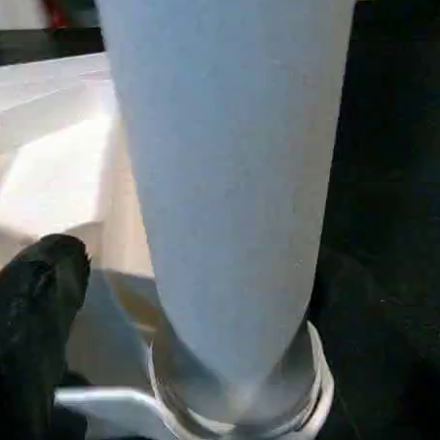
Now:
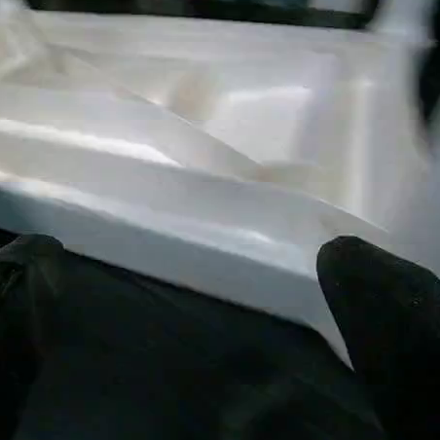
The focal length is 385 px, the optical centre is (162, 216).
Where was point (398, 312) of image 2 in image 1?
on the gripper
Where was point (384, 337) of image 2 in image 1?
on the gripper
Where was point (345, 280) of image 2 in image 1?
on the gripper
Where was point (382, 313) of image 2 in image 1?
on the gripper
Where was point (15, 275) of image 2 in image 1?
on the gripper
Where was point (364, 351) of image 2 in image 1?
on the gripper
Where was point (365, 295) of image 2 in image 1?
on the gripper
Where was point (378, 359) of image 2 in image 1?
on the gripper
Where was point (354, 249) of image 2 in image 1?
on the gripper
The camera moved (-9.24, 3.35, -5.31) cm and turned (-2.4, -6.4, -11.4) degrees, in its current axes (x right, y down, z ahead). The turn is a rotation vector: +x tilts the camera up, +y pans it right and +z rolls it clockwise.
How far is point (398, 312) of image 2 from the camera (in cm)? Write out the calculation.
In image 1: it moves with the camera, so can't triangulate
Depth by eye: about 7.0 cm
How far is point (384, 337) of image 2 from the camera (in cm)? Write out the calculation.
In image 1: it moves with the camera, so can't triangulate
Depth by eye: about 7.4 cm
